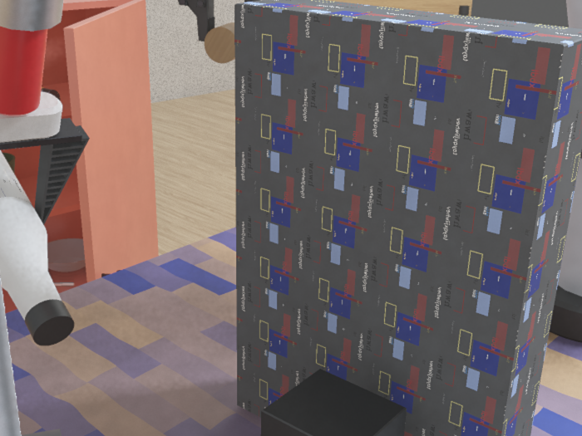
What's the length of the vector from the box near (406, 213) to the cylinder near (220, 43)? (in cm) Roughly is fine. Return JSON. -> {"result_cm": 24}
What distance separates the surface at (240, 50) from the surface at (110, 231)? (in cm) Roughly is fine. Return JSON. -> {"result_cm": 83}
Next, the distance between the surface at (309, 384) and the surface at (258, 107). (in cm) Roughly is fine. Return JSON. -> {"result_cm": 18}
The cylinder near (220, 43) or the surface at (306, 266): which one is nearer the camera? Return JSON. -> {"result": "surface at (306, 266)"}
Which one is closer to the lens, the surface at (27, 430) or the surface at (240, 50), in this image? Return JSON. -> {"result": "surface at (240, 50)"}
